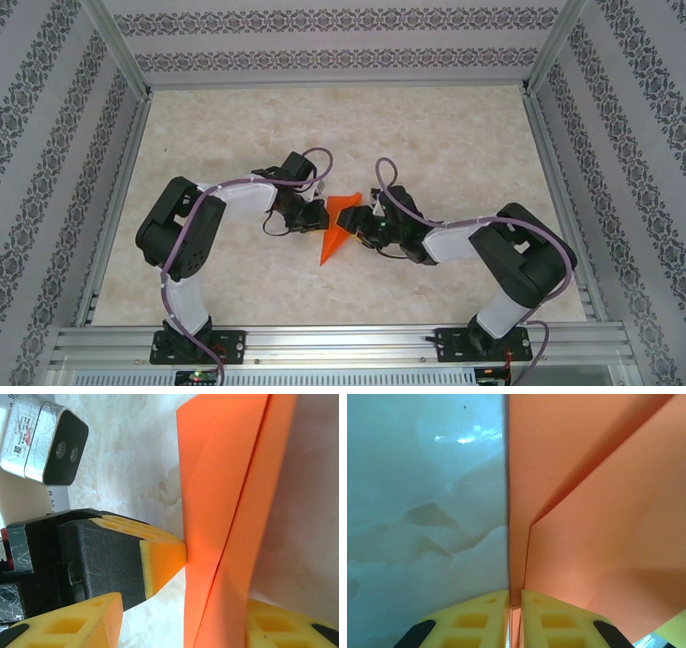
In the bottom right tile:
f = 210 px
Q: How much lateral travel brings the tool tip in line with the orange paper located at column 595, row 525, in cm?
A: Looks like 4.0 centimetres to the right.
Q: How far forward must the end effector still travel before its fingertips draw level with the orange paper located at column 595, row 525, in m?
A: 0.023 metres from the fingertips.
